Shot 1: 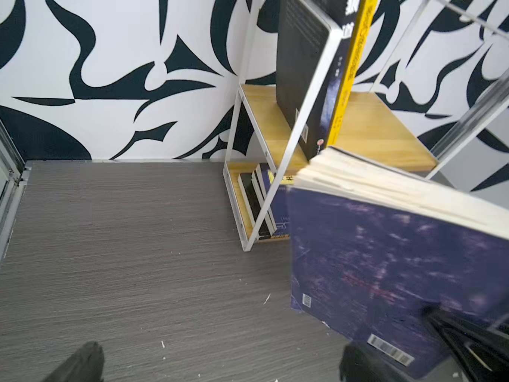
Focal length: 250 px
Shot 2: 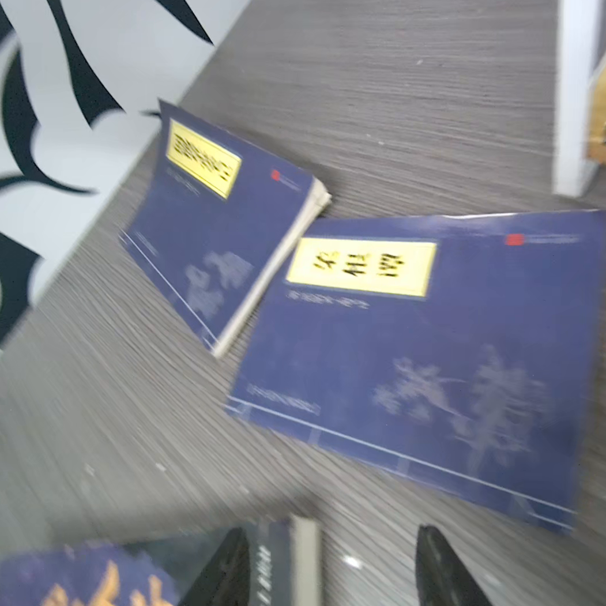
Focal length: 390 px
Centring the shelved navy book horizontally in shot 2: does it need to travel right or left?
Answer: left
